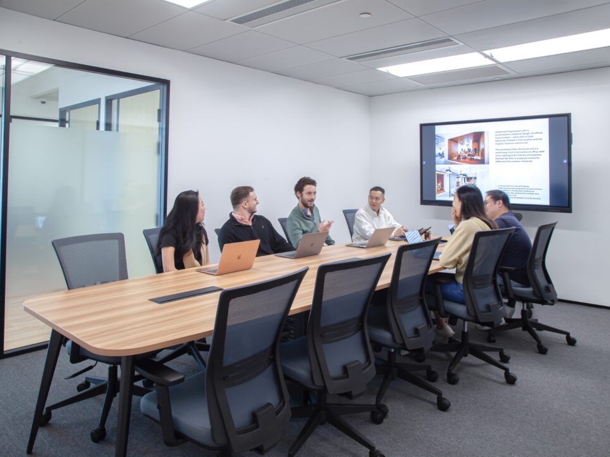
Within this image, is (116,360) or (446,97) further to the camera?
(446,97)

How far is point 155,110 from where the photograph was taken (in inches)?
177

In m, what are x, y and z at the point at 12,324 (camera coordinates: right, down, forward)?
(-2.34, 0.77, 3.70)

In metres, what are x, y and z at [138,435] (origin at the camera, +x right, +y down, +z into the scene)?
(-0.89, 1.11, 2.48)

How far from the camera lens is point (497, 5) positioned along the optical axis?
3370 mm

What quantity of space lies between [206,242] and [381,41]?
7.97 feet

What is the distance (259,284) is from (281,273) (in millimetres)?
1337

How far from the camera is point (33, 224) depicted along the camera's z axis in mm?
3686

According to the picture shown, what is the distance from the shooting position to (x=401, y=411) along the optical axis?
279 centimetres

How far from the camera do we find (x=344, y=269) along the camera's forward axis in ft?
6.86

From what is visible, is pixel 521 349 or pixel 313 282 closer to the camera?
pixel 313 282

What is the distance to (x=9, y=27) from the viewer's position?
3.43 meters

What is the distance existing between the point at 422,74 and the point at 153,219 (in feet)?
11.5

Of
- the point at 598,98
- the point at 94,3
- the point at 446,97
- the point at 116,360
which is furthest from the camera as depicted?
the point at 446,97

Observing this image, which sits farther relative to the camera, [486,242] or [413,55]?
[413,55]

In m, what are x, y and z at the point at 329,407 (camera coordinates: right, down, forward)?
(0.13, 0.96, 2.49)

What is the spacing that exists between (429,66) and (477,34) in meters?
1.24

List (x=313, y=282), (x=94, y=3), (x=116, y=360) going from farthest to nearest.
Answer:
(x=94, y=3), (x=313, y=282), (x=116, y=360)

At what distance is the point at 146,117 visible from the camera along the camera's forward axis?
174 inches

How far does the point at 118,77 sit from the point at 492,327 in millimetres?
3774

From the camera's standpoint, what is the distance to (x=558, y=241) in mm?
5483

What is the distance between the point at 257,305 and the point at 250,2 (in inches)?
97.5

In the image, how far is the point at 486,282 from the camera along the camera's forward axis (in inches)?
129
